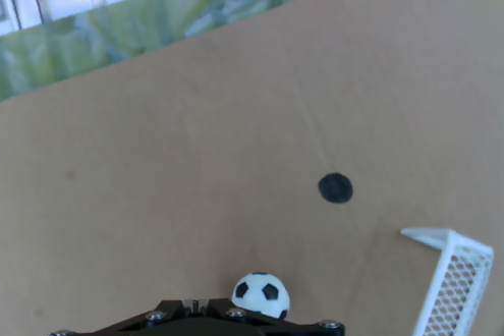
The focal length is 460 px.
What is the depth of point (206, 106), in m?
0.320
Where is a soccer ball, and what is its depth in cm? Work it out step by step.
Location: (260, 295)
Edge pixels: (236, 285), (289, 301)
Size in pixels = sqrt((289 - 236)**2 + (301 - 285)**2) = 55 px
Real size ~ 3.3 cm
Depth = focal length * real size / size in pixels = 460 * 3.3 / 55 = 27.6 cm
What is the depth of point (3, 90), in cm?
32.6
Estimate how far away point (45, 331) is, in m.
0.307
